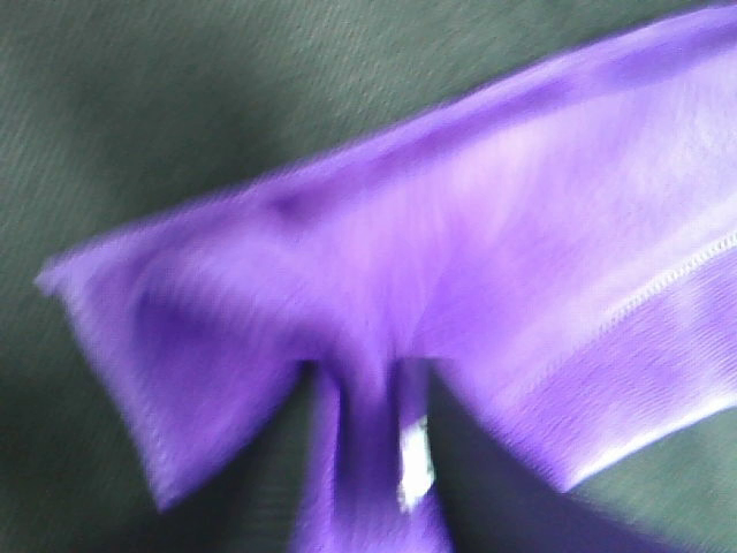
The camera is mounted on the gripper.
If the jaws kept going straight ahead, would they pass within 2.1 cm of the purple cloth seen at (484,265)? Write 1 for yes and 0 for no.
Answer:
0
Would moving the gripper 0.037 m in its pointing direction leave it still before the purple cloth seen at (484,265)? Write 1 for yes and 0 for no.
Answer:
1
